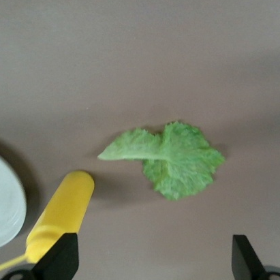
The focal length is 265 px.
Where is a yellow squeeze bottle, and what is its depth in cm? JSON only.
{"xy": [60, 215], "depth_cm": 29.5}
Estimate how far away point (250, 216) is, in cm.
44.4
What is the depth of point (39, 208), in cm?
41.9
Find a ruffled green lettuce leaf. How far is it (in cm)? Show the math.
Pixel: (169, 159)
Edge pixels: (127, 130), (212, 181)
Span in pixels = sqrt((212 - 127)^2 + (181 - 130)^2) = 99 px
Physical span: about 14.8 cm
Distance = focal length * physical span / span in pixels = 265 * 14.8 / 99 = 39.6 cm
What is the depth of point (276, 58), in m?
0.350
